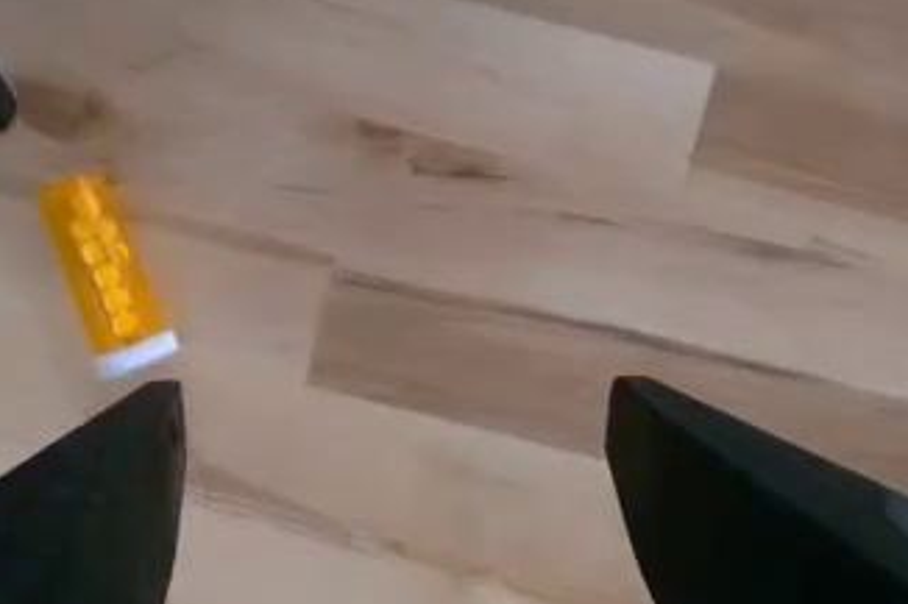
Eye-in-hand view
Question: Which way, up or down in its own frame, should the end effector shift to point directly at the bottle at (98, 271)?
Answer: down

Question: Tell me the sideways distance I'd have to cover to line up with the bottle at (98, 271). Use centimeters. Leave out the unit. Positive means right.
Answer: -8.1

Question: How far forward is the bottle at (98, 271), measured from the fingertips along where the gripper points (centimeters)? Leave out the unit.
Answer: 16.7

